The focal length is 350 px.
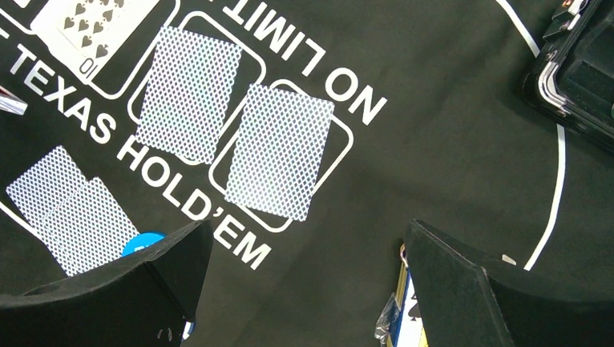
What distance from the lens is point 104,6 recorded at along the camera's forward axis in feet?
0.841

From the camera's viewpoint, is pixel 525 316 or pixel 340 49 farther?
pixel 340 49

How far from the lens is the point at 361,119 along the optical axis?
0.242 m

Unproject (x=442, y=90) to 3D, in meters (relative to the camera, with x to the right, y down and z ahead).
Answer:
(0.091, -0.056, 0.234)

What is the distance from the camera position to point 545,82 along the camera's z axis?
0.622 feet

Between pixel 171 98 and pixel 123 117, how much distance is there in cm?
4.1

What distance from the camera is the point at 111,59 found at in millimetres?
259

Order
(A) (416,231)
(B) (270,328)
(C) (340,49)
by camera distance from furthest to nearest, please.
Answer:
1. (B) (270,328)
2. (C) (340,49)
3. (A) (416,231)

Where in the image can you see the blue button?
(140, 244)

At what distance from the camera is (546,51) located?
20.1cm

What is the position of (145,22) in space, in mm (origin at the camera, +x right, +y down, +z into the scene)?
(-117, -109, 254)

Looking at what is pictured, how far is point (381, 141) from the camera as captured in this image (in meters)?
0.241

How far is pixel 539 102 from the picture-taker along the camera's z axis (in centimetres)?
19.7

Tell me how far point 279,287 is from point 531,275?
0.197m

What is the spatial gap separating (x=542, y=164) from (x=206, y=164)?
234 mm

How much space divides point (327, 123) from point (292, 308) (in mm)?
139

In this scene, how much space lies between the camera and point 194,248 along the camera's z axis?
0.132 metres

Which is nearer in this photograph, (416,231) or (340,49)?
(416,231)
